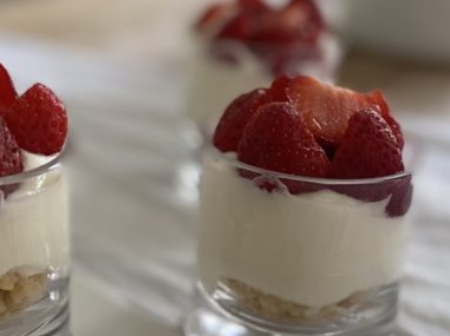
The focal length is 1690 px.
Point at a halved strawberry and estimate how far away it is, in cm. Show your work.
Pixel: (331, 106)
Endpoints: (271, 87), (398, 126)
Apparent size = sqrt((398 - 271)^2 + (126 - 87)^2) = 133 px
Physical size ≈ 3.9 cm
Distance = focal length * physical size / apparent size = 1690 * 3.9 / 133 = 49.6 cm
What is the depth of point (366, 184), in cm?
47.2
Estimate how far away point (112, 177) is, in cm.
67.3
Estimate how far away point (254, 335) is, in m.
0.500
